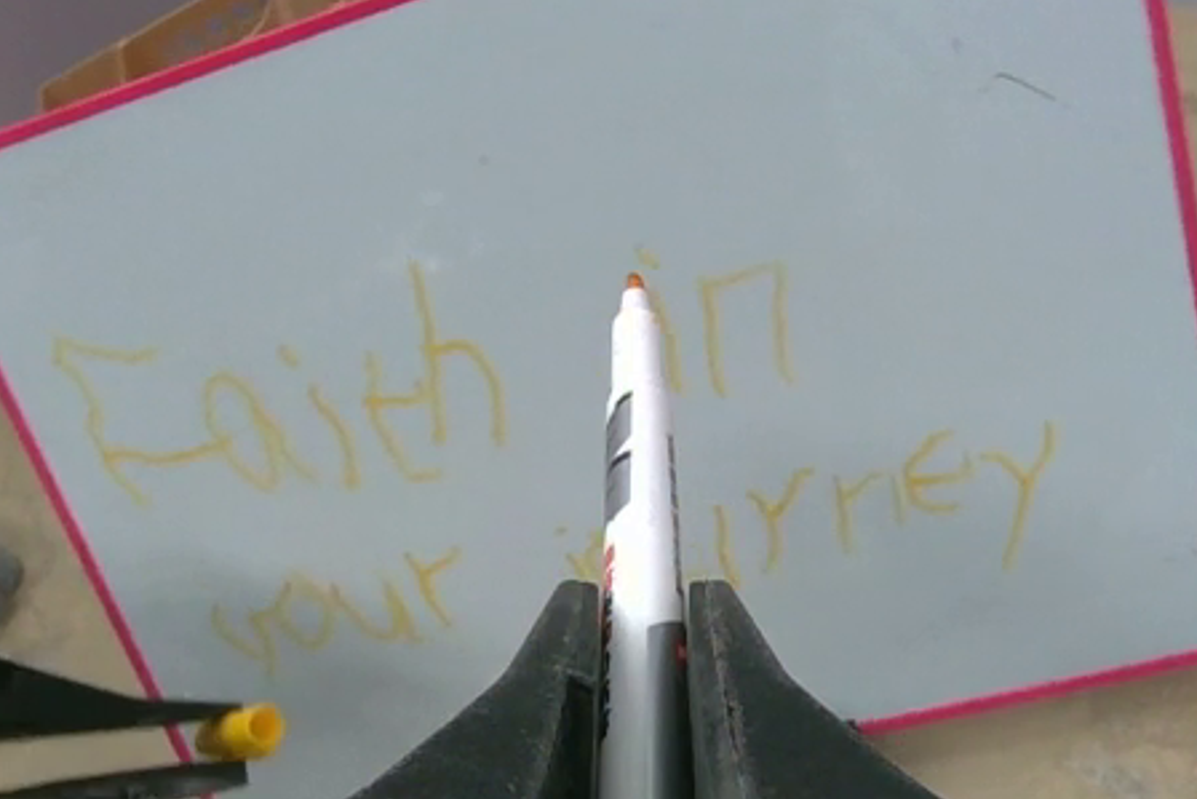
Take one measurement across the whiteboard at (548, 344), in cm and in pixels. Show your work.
Physical size ~ 41.5 cm
Edges: (35, 454), (1193, 208)
Size in the image = sqrt((1193 - 35)**2 + (454 - 208)**2) = 1184 px
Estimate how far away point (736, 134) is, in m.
0.370
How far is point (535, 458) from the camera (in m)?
0.416
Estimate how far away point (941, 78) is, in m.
0.358
